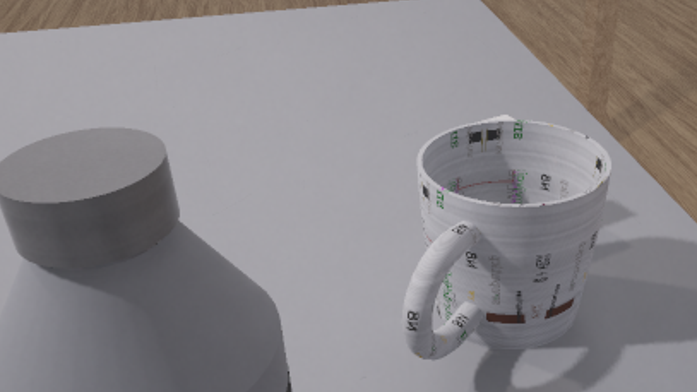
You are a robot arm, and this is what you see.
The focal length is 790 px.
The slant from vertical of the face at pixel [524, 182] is 5 degrees.
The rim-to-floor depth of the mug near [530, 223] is 6cm.
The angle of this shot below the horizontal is 29 degrees.
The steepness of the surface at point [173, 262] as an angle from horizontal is 57 degrees.
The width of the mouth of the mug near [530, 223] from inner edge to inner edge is 7cm.
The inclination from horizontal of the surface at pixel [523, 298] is 84 degrees.
